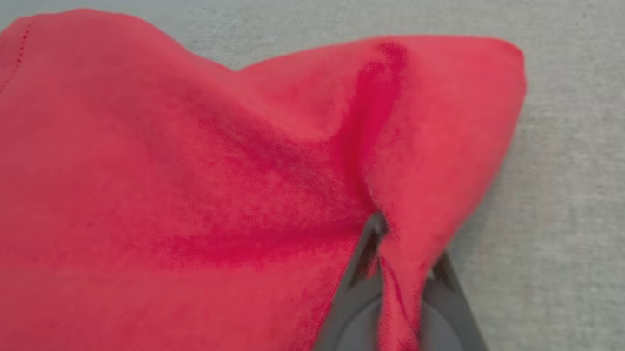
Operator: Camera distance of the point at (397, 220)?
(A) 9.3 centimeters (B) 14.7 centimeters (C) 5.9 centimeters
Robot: A
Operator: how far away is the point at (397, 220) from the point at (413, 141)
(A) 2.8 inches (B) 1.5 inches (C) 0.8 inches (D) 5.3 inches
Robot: C
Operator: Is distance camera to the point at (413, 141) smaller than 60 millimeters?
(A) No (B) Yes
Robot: A
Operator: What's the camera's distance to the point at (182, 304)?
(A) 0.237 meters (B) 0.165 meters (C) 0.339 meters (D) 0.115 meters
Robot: D
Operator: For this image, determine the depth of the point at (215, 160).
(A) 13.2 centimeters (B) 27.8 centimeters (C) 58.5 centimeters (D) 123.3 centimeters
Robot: A
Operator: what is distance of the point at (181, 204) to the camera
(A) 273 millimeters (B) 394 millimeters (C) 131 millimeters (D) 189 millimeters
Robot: C
